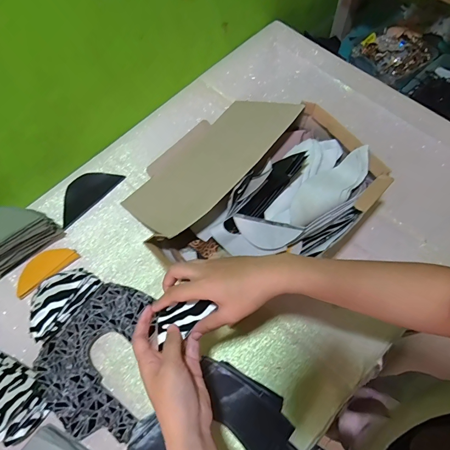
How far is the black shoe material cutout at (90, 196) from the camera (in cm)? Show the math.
Opposite edges: (62, 227), (124, 175)
Real size ≈ 15.0 cm
Apparent size = √((124 − 62)² + (227 − 175)²) = 81 px
Focal length ≈ 340 px
Depth = focal length × real size / apparent size = 340 × 15.0 / 81 = 63.0 cm
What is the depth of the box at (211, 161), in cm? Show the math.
Opposite edges: (121, 204), (390, 169)
Real size ≈ 45.4 cm
Apparent size = √((390 − 121)² + (204 − 169)²) = 271 px
Depth = focal length × real size / apparent size = 340 × 45.4 / 271 = 57.0 cm
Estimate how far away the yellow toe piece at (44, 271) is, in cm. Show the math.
Opposite edges: (16, 294), (76, 251)
Real size ≈ 12.4 cm
Apparent size = √((76 − 16)² + (294 − 251)²) = 74 px
Depth = focal length × real size / apparent size = 340 × 12.4 / 74 = 57.0 cm
